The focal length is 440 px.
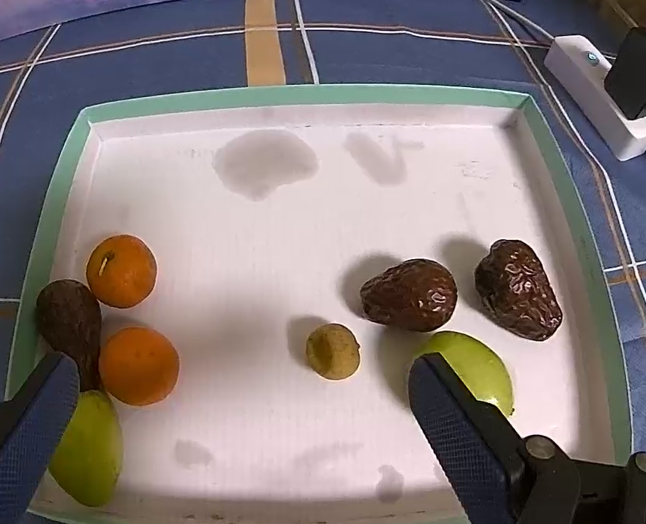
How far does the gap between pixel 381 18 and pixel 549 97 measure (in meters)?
0.156

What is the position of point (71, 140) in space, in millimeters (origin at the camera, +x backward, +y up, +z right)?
(-217, 72, -146)

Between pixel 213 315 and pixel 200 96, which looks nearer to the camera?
pixel 213 315

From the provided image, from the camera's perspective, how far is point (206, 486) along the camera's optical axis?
17.1 centimetres

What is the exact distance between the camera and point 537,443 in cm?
7.7

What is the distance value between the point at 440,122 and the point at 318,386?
18.0 centimetres

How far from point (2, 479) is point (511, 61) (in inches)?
15.80

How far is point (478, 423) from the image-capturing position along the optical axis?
0.083 m

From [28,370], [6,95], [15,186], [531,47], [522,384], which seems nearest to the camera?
[28,370]

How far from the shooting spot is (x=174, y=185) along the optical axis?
237mm

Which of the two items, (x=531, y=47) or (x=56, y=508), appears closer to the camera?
(x=56, y=508)

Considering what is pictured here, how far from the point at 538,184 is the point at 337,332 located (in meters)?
0.166

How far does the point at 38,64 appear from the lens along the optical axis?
0.949 ft

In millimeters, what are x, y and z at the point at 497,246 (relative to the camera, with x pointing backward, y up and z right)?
(-201, 7, 86)

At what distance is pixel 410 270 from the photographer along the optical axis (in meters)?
0.194

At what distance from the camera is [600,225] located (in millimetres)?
247

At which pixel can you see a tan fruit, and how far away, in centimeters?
[333, 351], 18.0 centimeters

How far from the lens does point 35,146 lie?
24.7 cm
